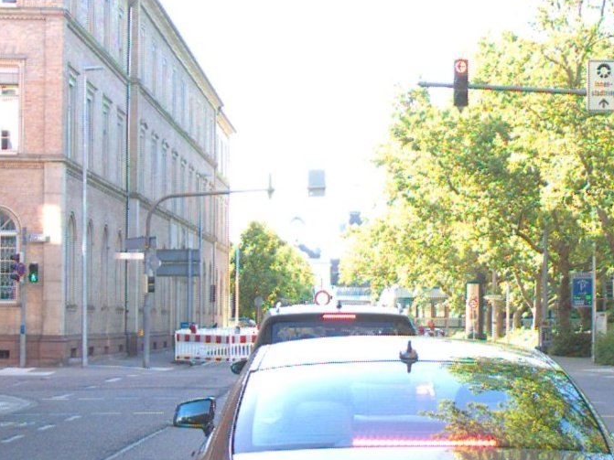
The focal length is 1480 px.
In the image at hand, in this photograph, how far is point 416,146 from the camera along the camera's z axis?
6984 centimetres

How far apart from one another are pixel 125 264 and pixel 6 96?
1245 cm

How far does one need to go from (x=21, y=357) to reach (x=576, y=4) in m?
21.2

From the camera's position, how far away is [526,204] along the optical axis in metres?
65.7

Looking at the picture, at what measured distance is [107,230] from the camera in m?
52.9

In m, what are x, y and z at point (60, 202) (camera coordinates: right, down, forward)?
(-7.32, -0.76, 44.71)

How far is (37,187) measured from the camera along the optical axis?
44.8 meters

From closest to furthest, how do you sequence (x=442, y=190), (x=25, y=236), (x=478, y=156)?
1. (x=25, y=236)
2. (x=478, y=156)
3. (x=442, y=190)

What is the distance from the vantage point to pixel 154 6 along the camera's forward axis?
2362 inches

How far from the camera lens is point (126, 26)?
56991mm

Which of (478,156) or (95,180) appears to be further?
(478,156)

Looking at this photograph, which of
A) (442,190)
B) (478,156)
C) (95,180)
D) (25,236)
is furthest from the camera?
(442,190)

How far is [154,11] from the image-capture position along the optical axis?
199ft

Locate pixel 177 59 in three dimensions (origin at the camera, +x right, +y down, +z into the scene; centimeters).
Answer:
(-602, -753, 6976)

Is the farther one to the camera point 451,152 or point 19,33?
point 451,152

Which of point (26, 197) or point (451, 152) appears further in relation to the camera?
point (451, 152)

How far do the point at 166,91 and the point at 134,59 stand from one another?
30.3ft

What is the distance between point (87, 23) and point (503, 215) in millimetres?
32344

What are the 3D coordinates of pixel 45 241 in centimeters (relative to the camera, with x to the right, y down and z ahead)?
(-775, 35, 4450)

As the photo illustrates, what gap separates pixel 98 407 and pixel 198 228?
50.1 meters

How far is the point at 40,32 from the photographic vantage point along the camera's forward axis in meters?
45.1

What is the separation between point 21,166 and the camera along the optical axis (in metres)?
44.8

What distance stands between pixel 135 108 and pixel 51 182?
13017 mm
